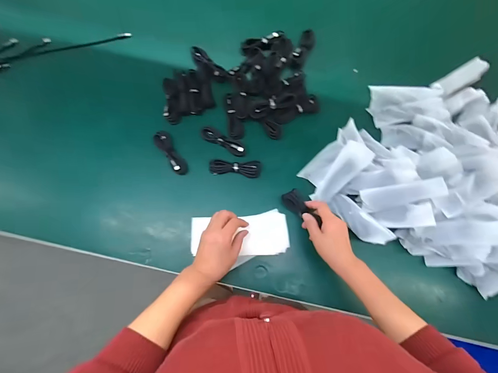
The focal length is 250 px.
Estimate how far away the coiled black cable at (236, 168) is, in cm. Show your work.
Edges: (208, 167), (261, 169)
True size ≈ 11.7 cm
Size in the image = sqrt((261 - 208)^2 + (169 - 167)^2) = 53 px
Distance from the camera = focal length * true size / size in the image = 250 * 11.7 / 53 = 55.2 cm
